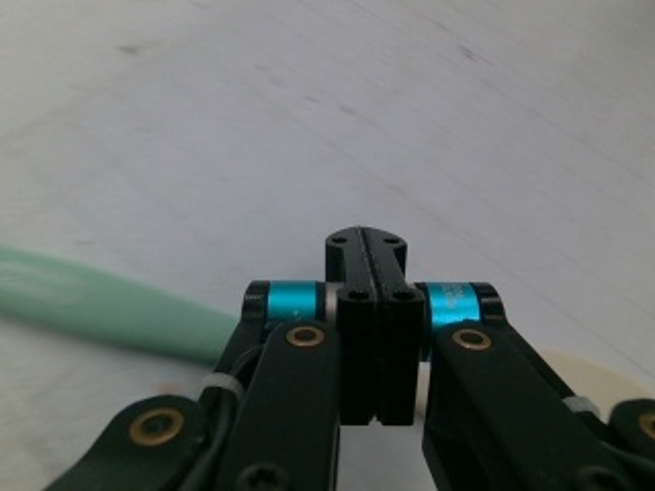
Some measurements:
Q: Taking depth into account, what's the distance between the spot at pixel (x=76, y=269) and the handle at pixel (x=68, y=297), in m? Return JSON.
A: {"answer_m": 0.009}
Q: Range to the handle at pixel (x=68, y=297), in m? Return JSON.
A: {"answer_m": 0.117}
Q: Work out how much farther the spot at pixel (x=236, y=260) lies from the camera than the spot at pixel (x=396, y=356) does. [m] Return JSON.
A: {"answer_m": 0.056}
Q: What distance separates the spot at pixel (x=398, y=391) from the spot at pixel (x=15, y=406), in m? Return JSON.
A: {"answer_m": 0.092}
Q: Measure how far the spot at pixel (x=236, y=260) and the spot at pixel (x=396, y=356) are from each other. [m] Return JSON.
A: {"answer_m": 0.070}
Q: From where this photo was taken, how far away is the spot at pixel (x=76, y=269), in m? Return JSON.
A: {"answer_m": 0.122}
